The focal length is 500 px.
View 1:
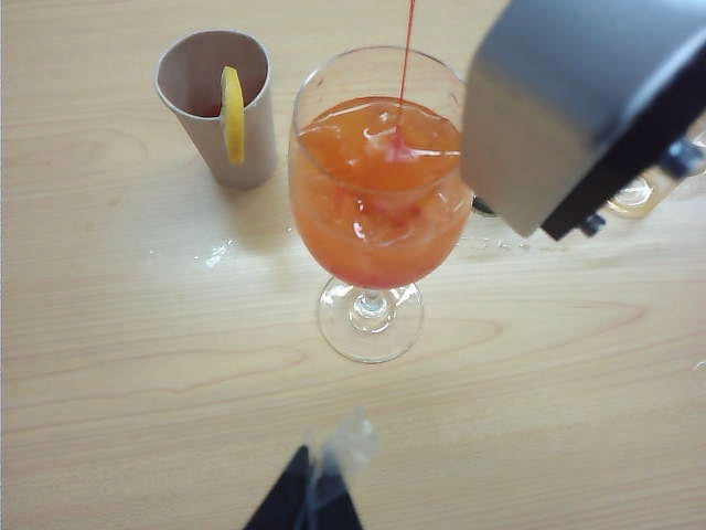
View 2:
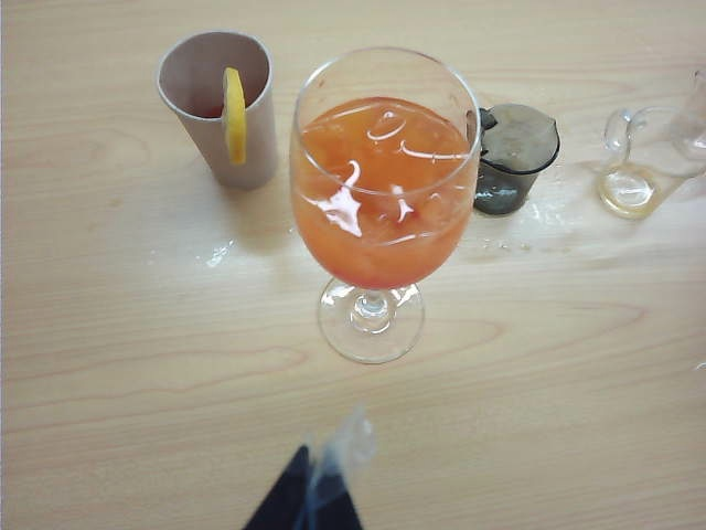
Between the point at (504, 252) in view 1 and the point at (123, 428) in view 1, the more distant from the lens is the point at (504, 252) in view 1.
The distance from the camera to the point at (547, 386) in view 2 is 13.0 inches.
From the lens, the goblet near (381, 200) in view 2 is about 6.7 inches away.
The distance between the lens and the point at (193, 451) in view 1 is 12.2 inches.
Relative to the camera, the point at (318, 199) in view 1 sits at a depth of 7.1 inches.
